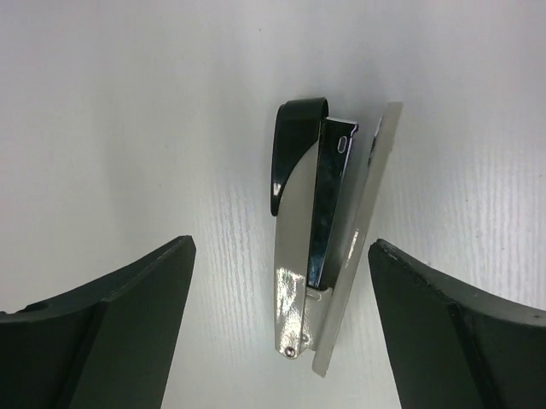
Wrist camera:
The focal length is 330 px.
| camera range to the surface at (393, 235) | 195 millimeters |
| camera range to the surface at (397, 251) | 124 millimeters |
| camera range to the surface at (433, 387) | 86 millimeters |
